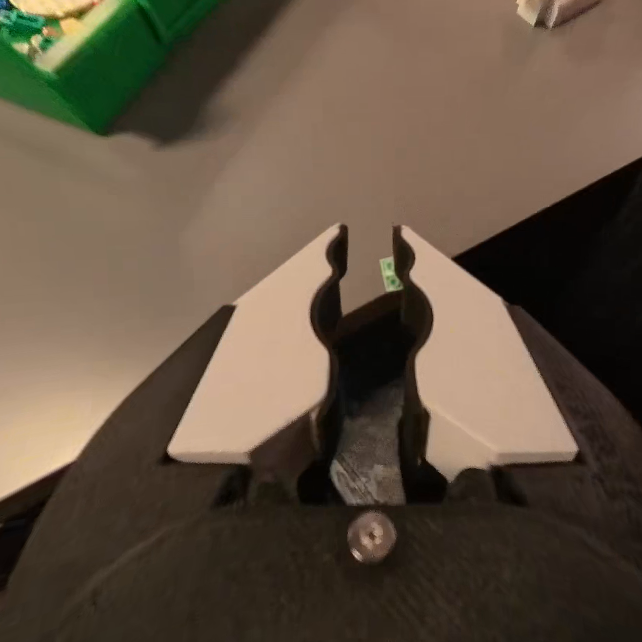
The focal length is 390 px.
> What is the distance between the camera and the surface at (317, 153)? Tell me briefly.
The depth is 20.8 centimeters.
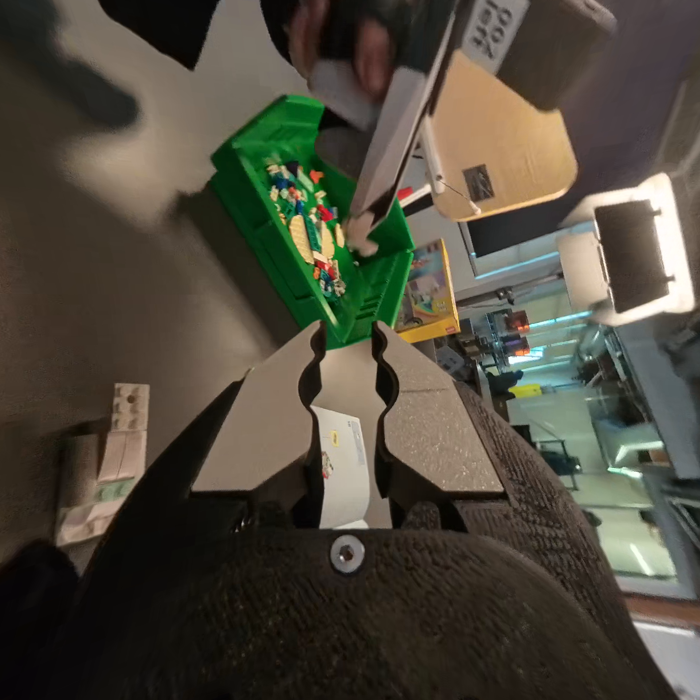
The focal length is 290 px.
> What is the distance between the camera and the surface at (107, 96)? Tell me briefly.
The depth is 20.3 centimeters.
